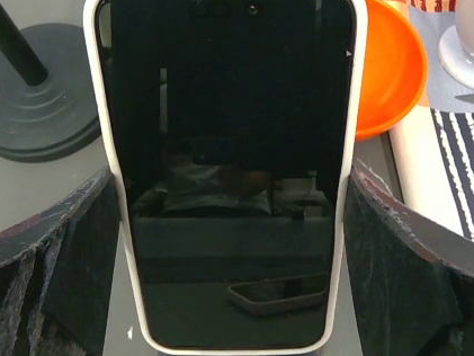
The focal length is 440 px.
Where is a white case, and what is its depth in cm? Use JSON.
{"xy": [227, 151], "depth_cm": 13.6}
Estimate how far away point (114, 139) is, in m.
0.131
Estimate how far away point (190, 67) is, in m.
0.122
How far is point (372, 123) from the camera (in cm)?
27.1
